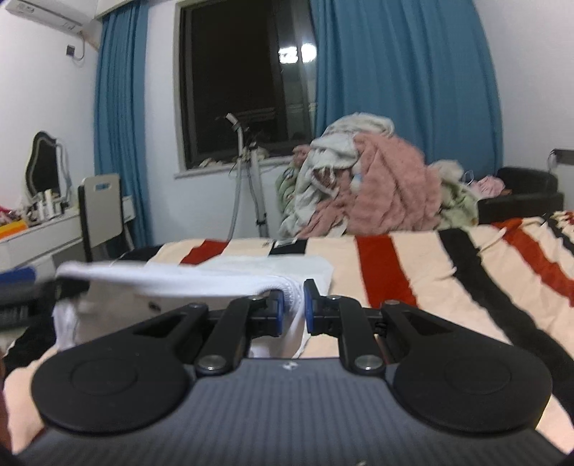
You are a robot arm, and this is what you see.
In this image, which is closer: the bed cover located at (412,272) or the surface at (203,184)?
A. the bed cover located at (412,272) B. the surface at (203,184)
A

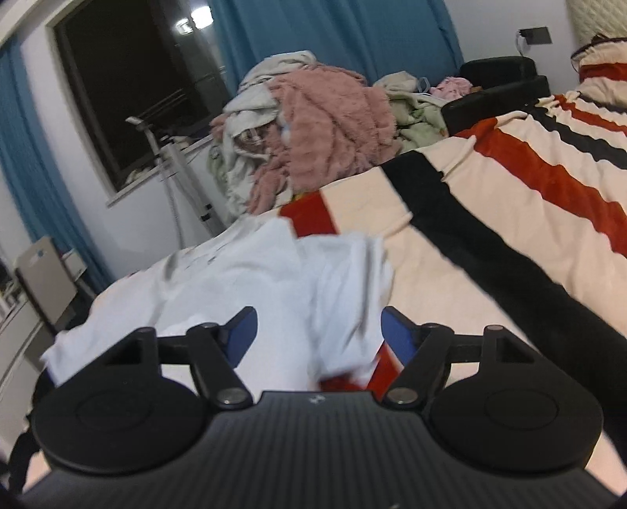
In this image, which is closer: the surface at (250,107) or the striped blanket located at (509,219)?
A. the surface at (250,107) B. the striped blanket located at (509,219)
B

